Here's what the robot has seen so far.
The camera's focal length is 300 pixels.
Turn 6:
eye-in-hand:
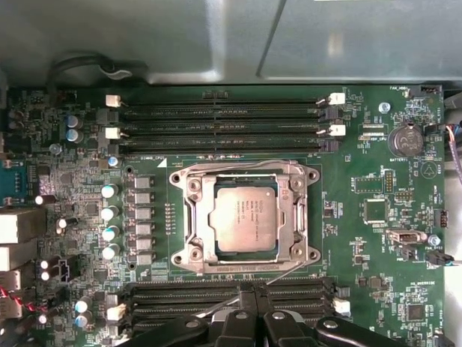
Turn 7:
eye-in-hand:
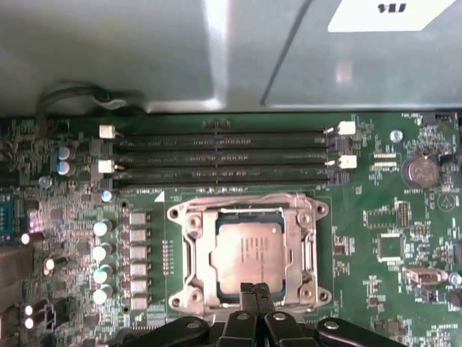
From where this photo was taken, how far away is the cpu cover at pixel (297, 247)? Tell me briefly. Maybe 7.2 inches.
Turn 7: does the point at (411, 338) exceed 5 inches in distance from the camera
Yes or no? yes
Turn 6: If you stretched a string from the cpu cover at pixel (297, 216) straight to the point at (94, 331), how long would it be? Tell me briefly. About 6.4 inches, straight-line.
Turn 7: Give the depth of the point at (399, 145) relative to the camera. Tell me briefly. 7.7 inches.
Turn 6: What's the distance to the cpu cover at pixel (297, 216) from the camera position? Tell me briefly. About 7.9 inches.
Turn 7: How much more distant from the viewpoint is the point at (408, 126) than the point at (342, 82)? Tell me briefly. By about 2.0 inches.
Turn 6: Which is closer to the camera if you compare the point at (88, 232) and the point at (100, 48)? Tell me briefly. Going with the point at (100, 48).
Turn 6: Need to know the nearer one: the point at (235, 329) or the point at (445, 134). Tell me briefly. Going with the point at (235, 329).
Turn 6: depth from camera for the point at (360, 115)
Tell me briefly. About 8.2 inches from the camera.
